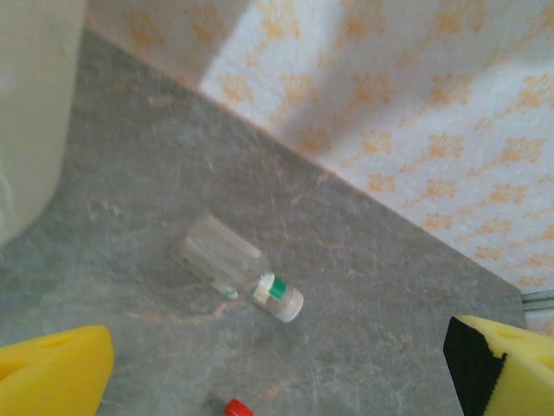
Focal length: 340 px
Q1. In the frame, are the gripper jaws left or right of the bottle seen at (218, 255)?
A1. right

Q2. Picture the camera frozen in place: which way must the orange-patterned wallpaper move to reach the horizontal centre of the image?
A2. left

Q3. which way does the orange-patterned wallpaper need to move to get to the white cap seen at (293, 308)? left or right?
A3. left

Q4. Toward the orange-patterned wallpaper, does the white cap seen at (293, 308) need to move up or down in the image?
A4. up

